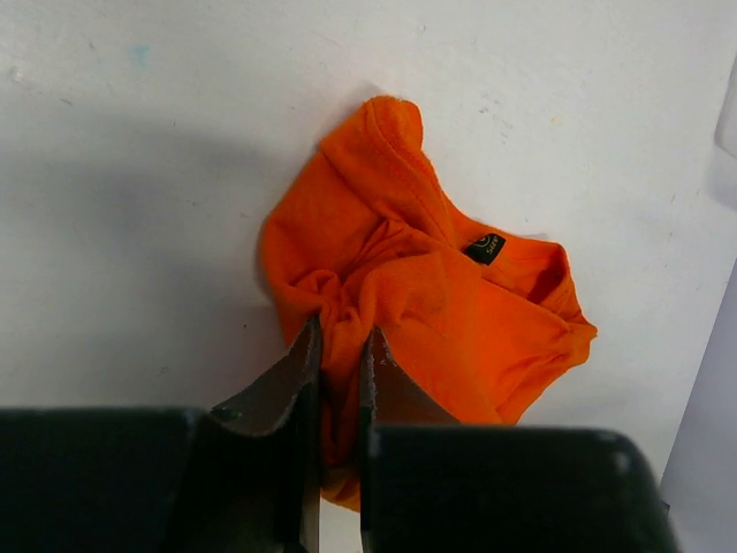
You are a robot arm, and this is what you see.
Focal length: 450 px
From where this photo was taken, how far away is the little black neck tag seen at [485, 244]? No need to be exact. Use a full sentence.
The estimated depth of the little black neck tag seen at [485, 244] from the camera is 8 in.

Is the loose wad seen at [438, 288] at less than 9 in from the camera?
Yep

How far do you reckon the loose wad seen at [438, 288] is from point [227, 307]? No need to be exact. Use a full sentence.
distance from the loose wad seen at [438, 288] to point [227, 307] is roughly 3 in

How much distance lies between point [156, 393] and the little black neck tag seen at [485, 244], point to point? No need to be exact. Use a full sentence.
The distance separating point [156, 393] and the little black neck tag seen at [485, 244] is roughly 6 in.

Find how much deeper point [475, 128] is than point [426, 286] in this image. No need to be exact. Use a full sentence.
The depth of point [475, 128] minus the depth of point [426, 286] comes out to 2 in.

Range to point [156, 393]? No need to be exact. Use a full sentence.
The estimated depth of point [156, 393] from the camera is 6 in.

